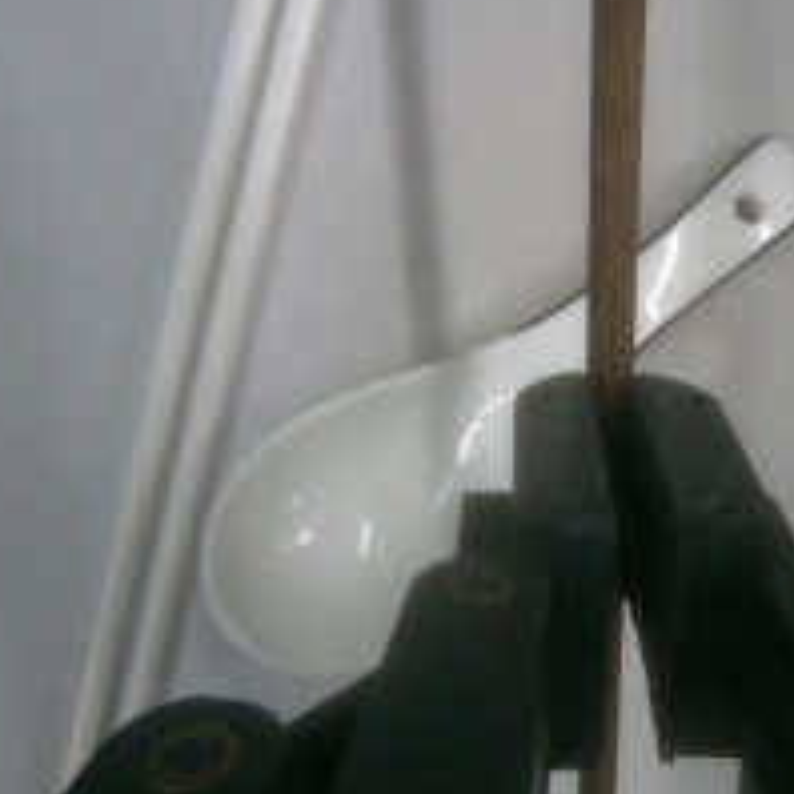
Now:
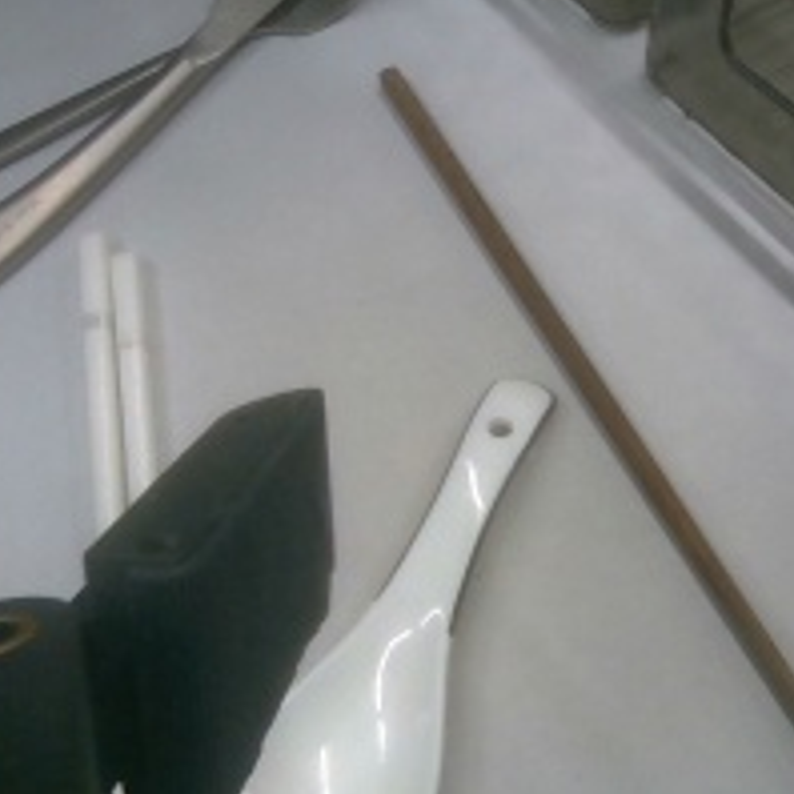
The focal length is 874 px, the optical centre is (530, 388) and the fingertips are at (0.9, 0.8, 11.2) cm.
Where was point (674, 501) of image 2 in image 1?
out of view
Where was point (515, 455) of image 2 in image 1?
[747, 254]
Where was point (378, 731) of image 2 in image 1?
[444, 485]
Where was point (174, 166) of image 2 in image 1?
out of view
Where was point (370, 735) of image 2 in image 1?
[434, 487]
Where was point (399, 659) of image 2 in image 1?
[498, 421]
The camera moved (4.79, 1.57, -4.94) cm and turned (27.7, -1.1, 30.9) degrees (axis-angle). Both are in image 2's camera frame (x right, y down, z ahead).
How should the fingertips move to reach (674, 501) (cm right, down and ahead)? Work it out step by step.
Same point in image 1: out of view, so can't triangulate
Estimated depth ≈ 20.9 cm
Right of the camera = (x − centre x) × depth ÷ focal length = (674 − 530) × 20.9 ÷ 874 = 3.4 cm
Down from the camera = (y − centre y) × depth ÷ focal length = (501 − 388) × 20.9 ÷ 874 = 2.7 cm
Offset = (right, down, depth) − fingertips = (3.4, 2.7, 20.9) − (0.9, 0.8, 11.2) = (2.5, 1.9, 9.7) cm
If I closed now, would that point be between the fingertips? no
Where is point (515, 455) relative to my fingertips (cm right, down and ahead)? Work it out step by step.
Same point in image 1: (747, 254)
Lens distortion: small
Without the rotation = (747, 254) rotated by (-27.7, 1.1, -30.9) degrees = (780, 565)
Shift in x = 780 − 515 = 265 px
Pixels from centre = 780 − 530 = 250 px
Depth = (focal length × move right − pixels from centre × move ahead) ÷ shift = (874 × 4.79 − 250 × (-4.94)) ÷ 265 = (4186.46 − (-1235)) ÷ 265 = 5421.46 ÷ 265 = 20.5 cm
Right of the camera = (x − centre x) × depth ÷ focal length = (515 − 530) × 20.5 ÷ 874 = -0.4 cm
Down from the camera = (y − centre y) × depth ÷ focal length = (455 − 388) × 20.5 ÷ 874 = 1.6 cm
Offset = (right, down, depth) − fingertips = (-0.4, 1.6, 20.5) − (0.9, 0.8, 11.2) = (-1.3, 0.8, 9.3) cm
If I closed now, would that point be between the fingertips? no
